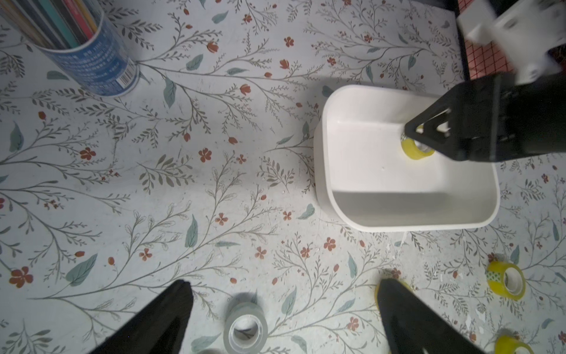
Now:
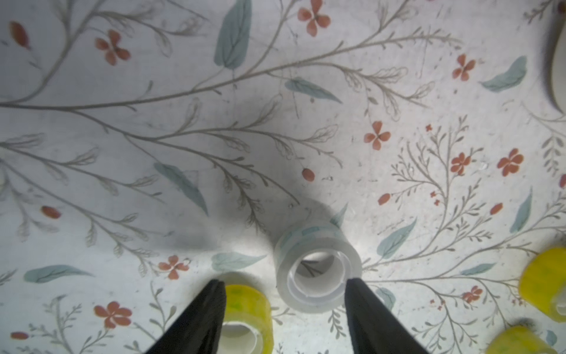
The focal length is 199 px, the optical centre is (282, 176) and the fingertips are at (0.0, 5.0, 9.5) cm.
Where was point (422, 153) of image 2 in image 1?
[284, 253]
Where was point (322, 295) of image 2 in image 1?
[250, 346]
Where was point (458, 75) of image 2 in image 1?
[286, 218]
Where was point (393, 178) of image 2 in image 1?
[275, 269]
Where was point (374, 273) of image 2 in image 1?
[286, 327]
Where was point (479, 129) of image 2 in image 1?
[306, 235]
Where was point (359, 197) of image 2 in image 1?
[262, 284]
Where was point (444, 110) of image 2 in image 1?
[286, 232]
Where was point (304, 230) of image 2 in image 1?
[235, 310]
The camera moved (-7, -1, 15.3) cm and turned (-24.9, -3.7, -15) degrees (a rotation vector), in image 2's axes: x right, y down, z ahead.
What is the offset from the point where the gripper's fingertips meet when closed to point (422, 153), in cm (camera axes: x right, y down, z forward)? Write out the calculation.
Match in image 1: (284, 253)
Lens distortion: small
With the camera's turn undone = (284, 253) rotated by (24.9, 3.7, 15) degrees = (289, 164)
Parallax in x = 289 − 422 = -133 px
Pixels from centre = 289 − 282 = 7 px
Depth = (focal length × move right − pixels from centre × move ahead) / parallax = (199 × (-7) − 7 × 15.3) / (-133) = (-1393 − 107.1) / (-133) = -1500.1 / (-133) = 11.3 cm
Right of the camera = (x − centre x) × depth / focal length = (422 − 282) × 11.3 / 199 = 7.9 cm
Down from the camera = (y − centre y) × depth / focal length = (153 − 176) × 11.3 / 199 = -1.3 cm
From the fingertips = (right, down, depth) − fingertips = (7.9, -1.3, 11.3) − (0.0, 5.0, 9.5) = (7.9, -6.3, 1.8) cm
Between the fingers? no
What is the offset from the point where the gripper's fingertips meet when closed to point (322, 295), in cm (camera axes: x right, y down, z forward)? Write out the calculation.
Match in image 1: (250, 346)
Lens distortion: small
With the camera's turn undone = (250, 346) rotated by (24.9, 3.7, 15) degrees = (244, 223)
Parallax in x = 244 − 322 = -78 px
Pixels from centre = 244 − 282 = -38 px
Depth = (focal length × move right − pixels from centre × move ahead) / parallax = (199 × (-7) − (-38) × 15.3) / (-78) = (-1393 − (-581.4)) / (-78) = -811.6 / (-78) = 10.4 cm
Right of the camera ≈ 2.1 cm
Down from the camera ≈ 5.8 cm
From the fingertips = (right, down, depth) − fingertips = (2.1, 5.8, 10.4) − (0.0, 5.0, 9.5) = (2.1, 0.8, 0.9) cm
Between the fingers? maybe
